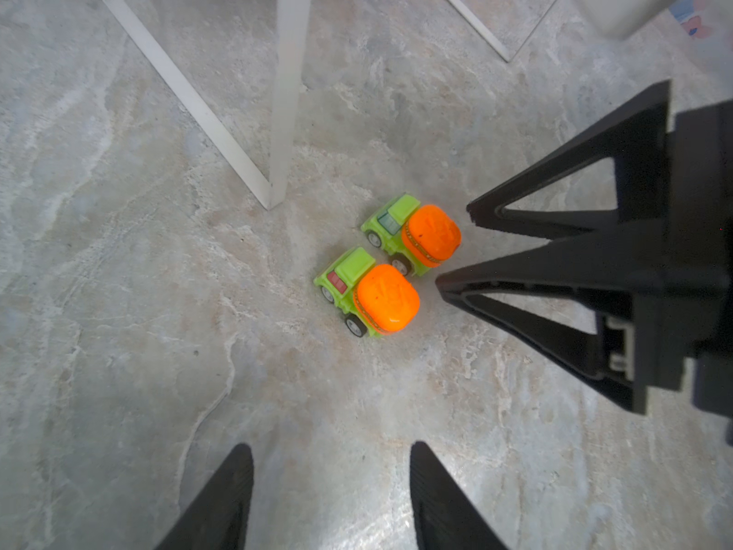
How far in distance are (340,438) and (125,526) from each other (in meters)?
0.095

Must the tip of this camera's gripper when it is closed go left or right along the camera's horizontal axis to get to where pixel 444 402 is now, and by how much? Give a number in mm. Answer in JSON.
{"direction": "right", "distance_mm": 55}

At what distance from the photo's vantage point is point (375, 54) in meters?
0.261

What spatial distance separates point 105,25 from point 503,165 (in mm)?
298

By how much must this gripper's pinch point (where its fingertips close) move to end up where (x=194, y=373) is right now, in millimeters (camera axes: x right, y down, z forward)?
(-71, -8, 46)

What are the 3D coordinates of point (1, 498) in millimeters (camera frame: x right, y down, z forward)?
(-140, 80, 101)

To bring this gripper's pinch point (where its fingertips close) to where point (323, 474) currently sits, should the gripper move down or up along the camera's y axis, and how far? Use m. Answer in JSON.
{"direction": "down", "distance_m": 0.036}

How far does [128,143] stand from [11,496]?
6.42 inches

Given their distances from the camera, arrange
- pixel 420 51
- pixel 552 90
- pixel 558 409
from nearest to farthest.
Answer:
1. pixel 558 409
2. pixel 420 51
3. pixel 552 90

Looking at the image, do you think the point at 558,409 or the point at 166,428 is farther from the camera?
the point at 558,409

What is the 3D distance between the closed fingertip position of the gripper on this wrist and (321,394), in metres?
0.065

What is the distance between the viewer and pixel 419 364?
18.2cm

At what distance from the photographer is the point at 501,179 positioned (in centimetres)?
25.9

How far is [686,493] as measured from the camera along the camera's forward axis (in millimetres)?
217

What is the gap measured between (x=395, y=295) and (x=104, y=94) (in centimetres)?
20.2

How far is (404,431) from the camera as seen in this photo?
16.5cm

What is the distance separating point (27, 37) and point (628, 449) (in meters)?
0.437

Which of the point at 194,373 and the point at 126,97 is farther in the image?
the point at 126,97

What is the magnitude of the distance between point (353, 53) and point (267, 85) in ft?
0.273

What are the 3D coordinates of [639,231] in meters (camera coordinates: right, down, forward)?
(0.073, -0.011, 0.093)

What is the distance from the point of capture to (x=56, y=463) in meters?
0.110

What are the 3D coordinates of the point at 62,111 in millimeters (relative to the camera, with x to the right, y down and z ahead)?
(-171, -86, 156)

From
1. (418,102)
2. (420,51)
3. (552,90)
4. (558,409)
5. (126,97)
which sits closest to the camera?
(126,97)

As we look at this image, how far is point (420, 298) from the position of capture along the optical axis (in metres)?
0.197

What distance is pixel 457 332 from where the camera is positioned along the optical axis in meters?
0.198

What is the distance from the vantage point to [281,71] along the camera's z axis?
10.5cm

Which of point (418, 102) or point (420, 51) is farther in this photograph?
point (420, 51)
